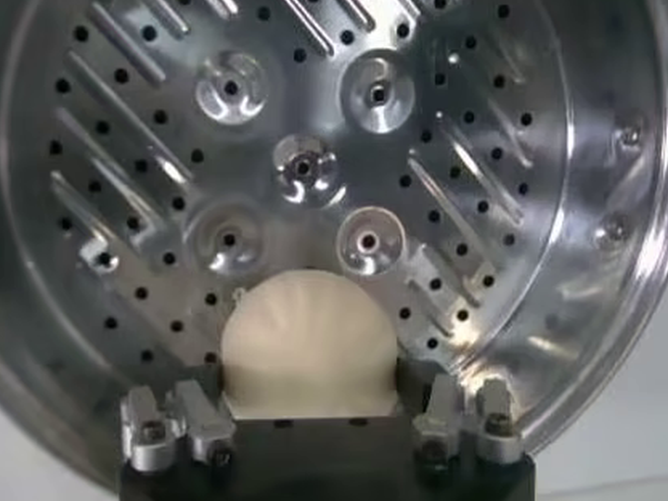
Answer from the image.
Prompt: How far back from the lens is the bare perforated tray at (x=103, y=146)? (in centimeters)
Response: 24.6 cm

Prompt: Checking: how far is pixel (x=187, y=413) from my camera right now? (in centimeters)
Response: 15.9 cm

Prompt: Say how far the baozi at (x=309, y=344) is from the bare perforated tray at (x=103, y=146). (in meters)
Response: 0.135 m

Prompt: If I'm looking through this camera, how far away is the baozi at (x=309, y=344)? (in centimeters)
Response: 22.6 cm

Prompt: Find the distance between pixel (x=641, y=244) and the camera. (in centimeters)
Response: 23.6 cm

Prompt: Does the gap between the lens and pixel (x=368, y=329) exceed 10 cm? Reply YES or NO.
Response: YES

